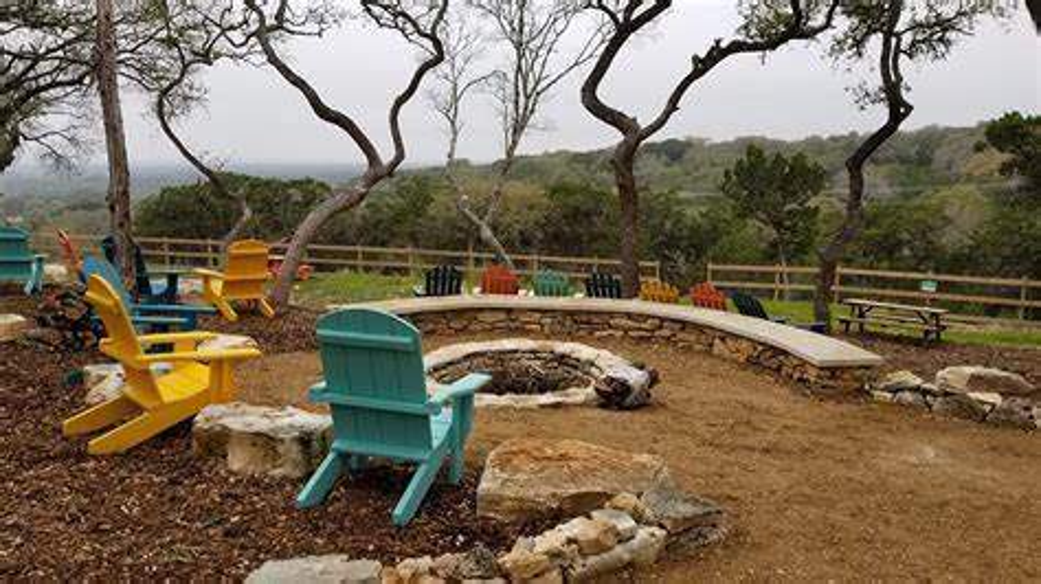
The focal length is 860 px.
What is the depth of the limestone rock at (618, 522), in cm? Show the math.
Edge pixels: (597, 510), (632, 537)
True size ≈ 17.8 cm
Size in pixels = √((632 - 597)² + (537 - 510)²) = 44 px
Depth = focal length · true size / size in pixels = 860 · 17.8 / 44 = 347.9 cm
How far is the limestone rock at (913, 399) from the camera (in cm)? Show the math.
Edge pixels: (894, 396), (926, 401)
True size ≈ 24.6 cm
Size in pixels = √((926 - 894)² + (401 - 396)²) = 32 px
Depth = focal length · true size / size in pixels = 860 · 24.6 / 32 = 661.1 cm
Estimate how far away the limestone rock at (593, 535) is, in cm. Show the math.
Edge pixels: (574, 538), (617, 538)
True size ≈ 16.6 cm
Size in pixels = 617 - 574 = 43 px
Depth = focal length · true size / size in pixels = 860 · 16.6 / 43 = 332.0 cm
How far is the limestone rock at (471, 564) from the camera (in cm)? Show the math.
Edge pixels: (435, 564), (498, 561)
True size ≈ 22.7 cm
Size in pixels = √((498 - 435)² + (564 - 561)²) = 63 px
Depth = focal length · true size / size in pixels = 860 · 22.7 / 63 = 309.9 cm
